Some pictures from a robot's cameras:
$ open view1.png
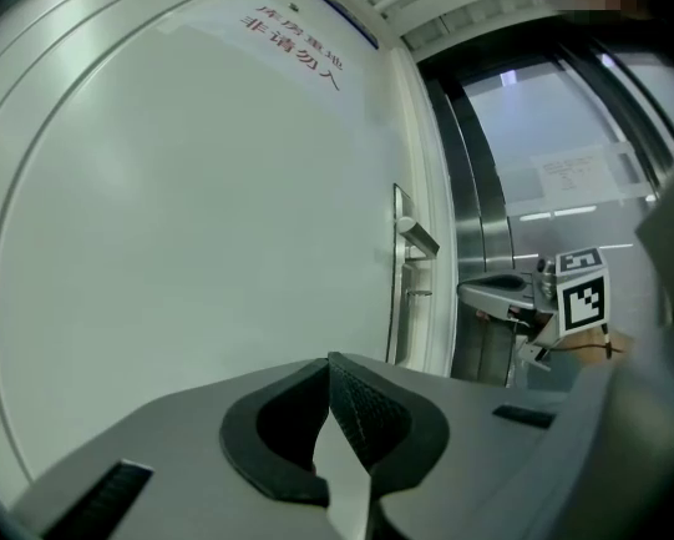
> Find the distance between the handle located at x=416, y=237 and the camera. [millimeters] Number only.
226
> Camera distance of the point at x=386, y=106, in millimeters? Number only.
360
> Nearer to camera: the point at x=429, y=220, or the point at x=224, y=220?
point at x=224, y=220
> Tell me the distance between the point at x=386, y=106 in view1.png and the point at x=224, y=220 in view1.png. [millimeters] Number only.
472
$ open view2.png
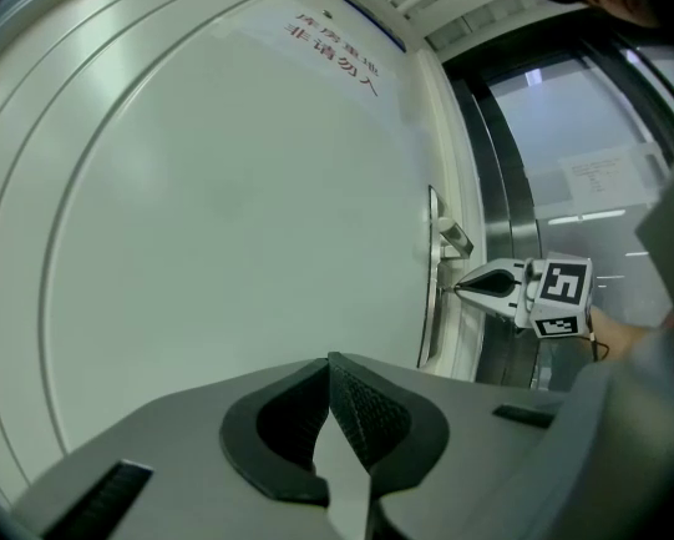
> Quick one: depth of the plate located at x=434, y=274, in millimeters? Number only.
310
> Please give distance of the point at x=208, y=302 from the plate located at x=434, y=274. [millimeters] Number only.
325
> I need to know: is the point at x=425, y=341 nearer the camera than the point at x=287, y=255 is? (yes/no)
no
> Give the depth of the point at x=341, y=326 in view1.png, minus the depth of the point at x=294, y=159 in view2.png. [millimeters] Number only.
58
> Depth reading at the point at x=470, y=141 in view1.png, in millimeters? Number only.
662
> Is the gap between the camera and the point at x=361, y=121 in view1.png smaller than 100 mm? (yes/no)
no
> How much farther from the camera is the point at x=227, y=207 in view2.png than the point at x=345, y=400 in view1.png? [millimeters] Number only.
35
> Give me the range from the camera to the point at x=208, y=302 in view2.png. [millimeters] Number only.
115
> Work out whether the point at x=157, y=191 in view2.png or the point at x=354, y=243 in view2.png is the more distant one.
point at x=354, y=243 in view2.png
